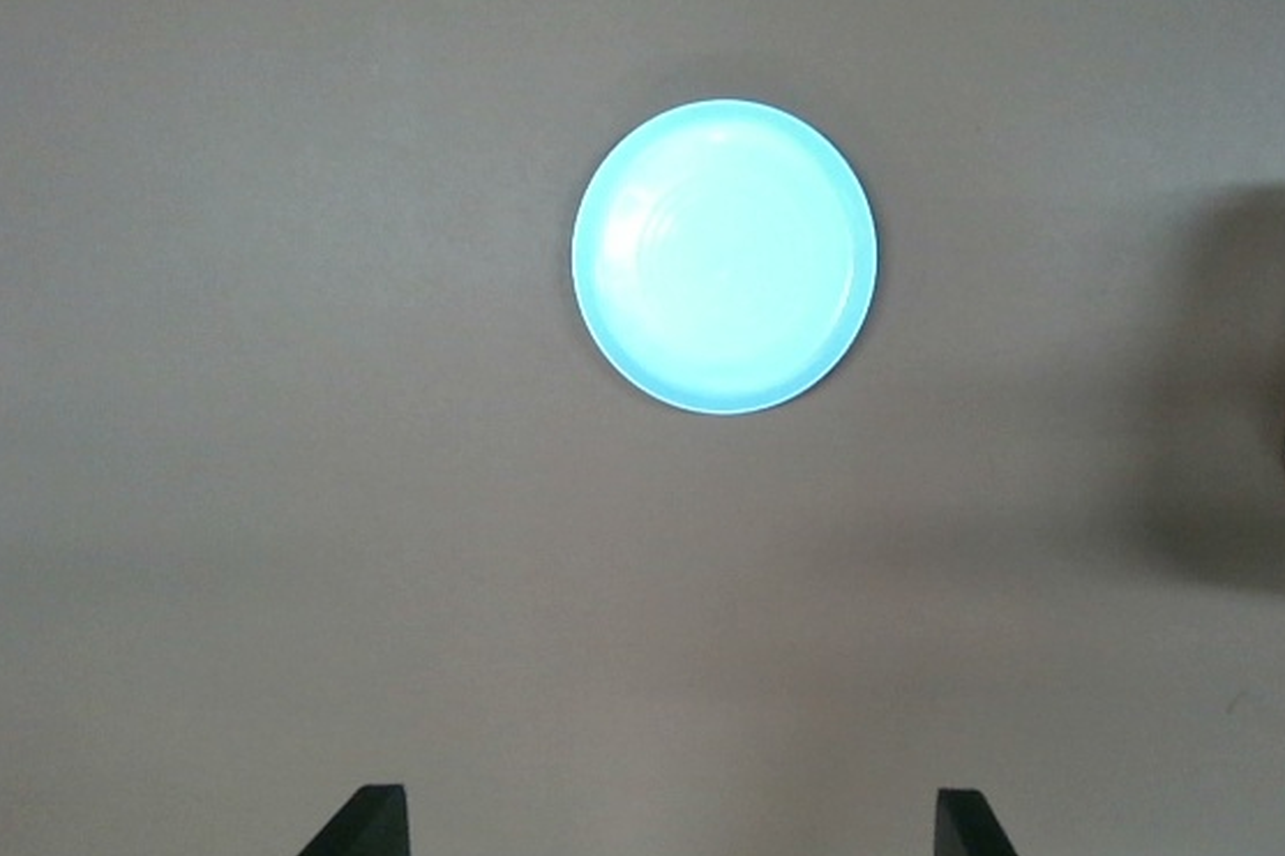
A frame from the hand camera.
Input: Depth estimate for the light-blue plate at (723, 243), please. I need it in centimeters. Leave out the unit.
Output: 55.0
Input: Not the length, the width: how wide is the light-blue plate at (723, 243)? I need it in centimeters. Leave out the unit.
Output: 18.5
